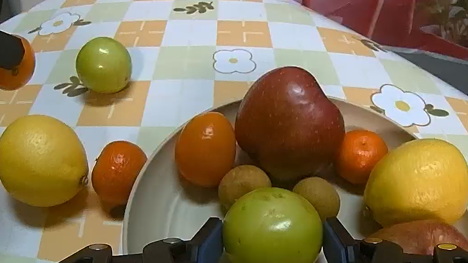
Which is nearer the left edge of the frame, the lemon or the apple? The lemon.
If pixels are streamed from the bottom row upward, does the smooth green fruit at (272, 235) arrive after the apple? No.
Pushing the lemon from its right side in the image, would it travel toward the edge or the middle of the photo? The edge.
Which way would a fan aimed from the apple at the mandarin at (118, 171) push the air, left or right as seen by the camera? Left.
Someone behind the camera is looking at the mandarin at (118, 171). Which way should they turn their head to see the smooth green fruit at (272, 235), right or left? Right.
